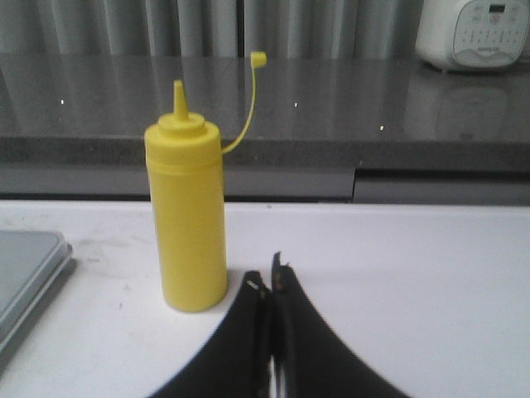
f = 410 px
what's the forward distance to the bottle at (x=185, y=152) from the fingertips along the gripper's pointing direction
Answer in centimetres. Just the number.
20.8
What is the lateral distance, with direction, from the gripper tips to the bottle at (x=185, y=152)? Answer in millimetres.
left by 65
